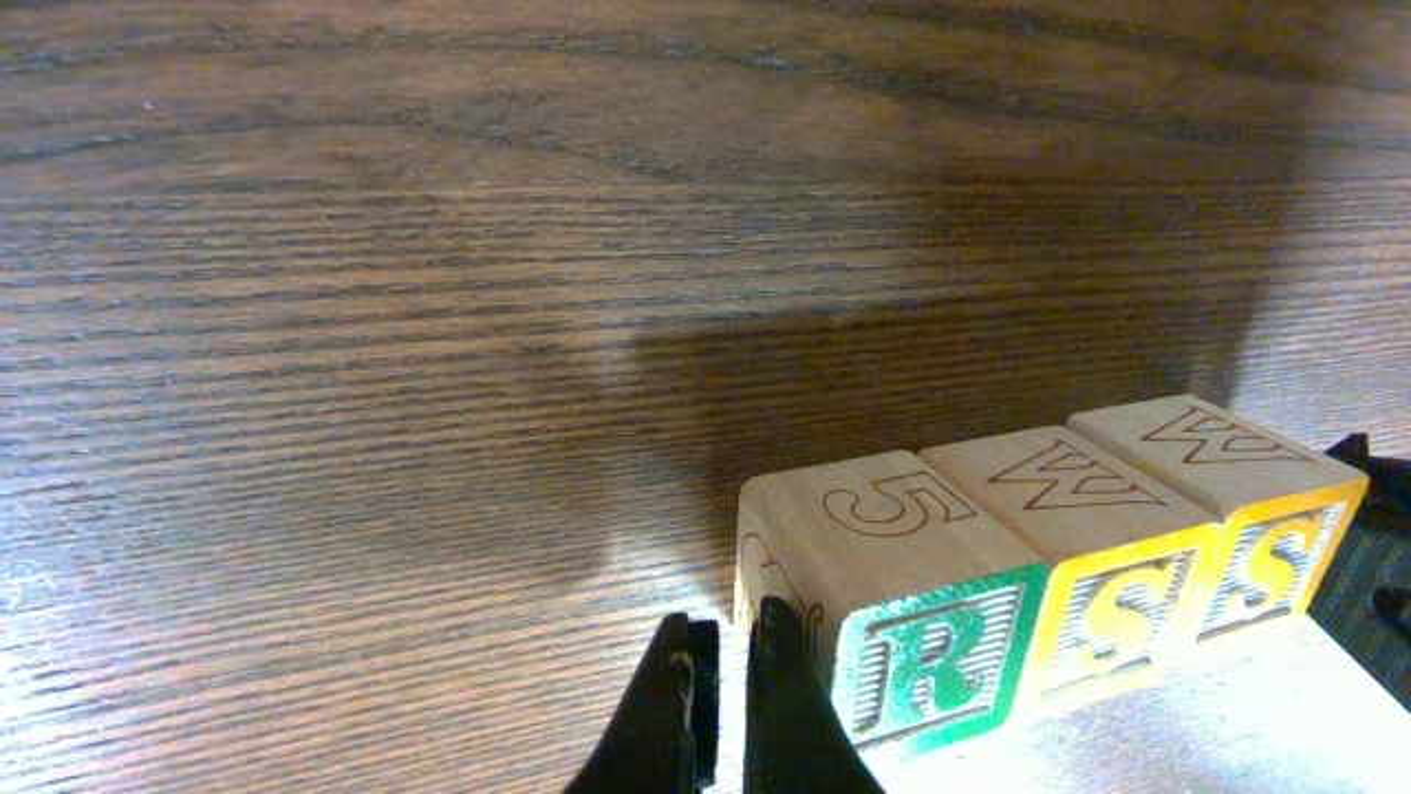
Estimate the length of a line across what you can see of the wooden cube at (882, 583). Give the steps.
Real span ≈ 4.5 cm
Opposite edges: (774, 474), (1006, 710)
Span in the image = √((1006 - 774)² + (710 - 474)²) = 331 px
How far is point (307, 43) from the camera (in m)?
0.068
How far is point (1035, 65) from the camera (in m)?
0.095
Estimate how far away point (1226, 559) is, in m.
0.103
